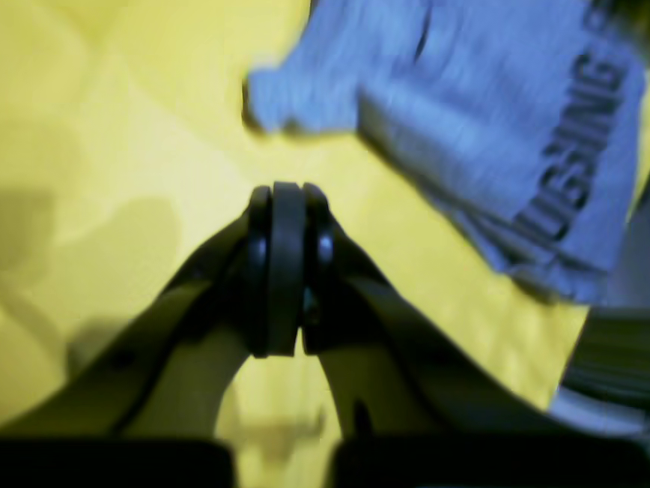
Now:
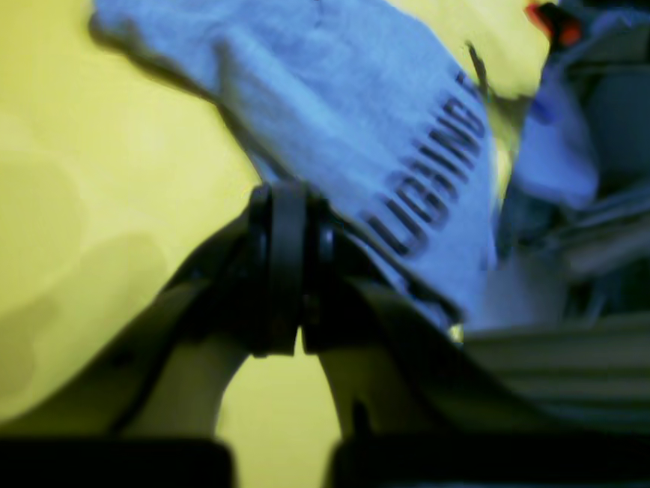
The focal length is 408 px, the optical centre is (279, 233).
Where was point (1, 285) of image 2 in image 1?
hidden
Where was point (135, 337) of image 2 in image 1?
on the gripper
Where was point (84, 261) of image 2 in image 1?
hidden
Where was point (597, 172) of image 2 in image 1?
out of view
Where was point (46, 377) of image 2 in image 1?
hidden
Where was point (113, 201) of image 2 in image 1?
hidden
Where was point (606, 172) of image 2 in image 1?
out of view
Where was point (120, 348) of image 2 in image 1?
on the gripper
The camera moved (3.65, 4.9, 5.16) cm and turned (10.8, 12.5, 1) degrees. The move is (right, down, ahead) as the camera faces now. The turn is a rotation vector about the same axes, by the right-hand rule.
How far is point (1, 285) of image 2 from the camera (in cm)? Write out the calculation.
Same point in image 1: hidden, so can't triangulate
Estimated depth ≈ 16.3 cm
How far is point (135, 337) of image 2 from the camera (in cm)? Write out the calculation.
Same point in image 1: it moves with the camera, so can't triangulate
Estimated depth ≈ 6.8 cm
